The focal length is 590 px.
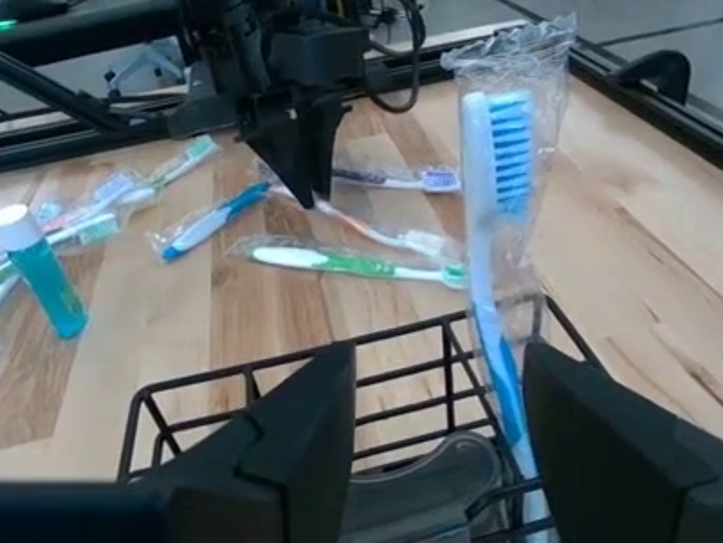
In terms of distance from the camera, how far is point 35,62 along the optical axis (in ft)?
3.102

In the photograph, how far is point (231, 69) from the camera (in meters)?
0.435

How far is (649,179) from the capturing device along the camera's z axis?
0.454m

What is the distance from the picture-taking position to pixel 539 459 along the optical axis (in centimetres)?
9.3

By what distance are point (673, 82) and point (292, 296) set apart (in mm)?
445

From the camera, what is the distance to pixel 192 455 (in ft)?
0.217

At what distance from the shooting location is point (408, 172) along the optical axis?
0.518 m

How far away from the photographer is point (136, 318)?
40.8 centimetres

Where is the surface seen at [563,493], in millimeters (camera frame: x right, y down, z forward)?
(30, 33, 85)

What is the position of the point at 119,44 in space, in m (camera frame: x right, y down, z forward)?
(-0.399, -0.376, 0.975)

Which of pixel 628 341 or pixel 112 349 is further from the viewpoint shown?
pixel 112 349

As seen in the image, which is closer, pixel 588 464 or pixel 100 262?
pixel 588 464

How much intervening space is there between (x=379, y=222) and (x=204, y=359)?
172 mm

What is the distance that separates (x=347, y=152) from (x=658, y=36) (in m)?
3.291

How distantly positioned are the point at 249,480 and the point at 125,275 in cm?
42.5

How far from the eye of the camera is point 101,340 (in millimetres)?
394

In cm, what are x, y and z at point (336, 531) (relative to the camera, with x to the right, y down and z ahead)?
(-0.4, 3.9, 8.9)

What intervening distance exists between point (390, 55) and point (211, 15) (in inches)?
12.86

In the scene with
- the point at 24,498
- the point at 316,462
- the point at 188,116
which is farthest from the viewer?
the point at 188,116

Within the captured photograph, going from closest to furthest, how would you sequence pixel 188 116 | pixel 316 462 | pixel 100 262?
pixel 316 462
pixel 188 116
pixel 100 262

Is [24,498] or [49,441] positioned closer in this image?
[24,498]

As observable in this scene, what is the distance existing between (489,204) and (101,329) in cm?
34.1

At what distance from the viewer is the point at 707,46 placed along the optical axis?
2.956m
